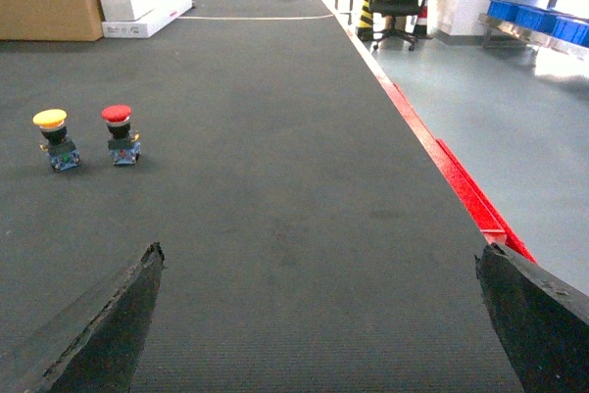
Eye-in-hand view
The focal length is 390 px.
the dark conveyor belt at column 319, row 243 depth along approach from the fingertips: 248 millimetres.
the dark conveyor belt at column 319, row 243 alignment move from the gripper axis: 28 millimetres right and 214 millimetres down.
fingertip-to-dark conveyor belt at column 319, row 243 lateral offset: 28 millimetres right.
